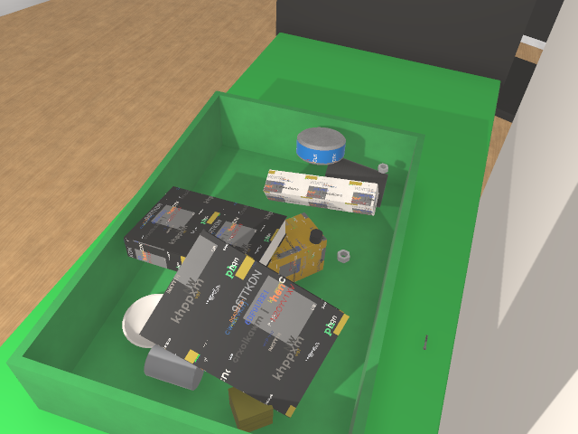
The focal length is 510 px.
closest to lens, the cube located at (249, 410) or the box located at (321, 192)	cube
range to point (19, 375) (millimeters)	591
Euclidean distance the can located at (321, 146) to the box located at (321, 192) (millimeters)	79
camera-nearest of the can located at (321, 146) and point (240, 344)	point (240, 344)
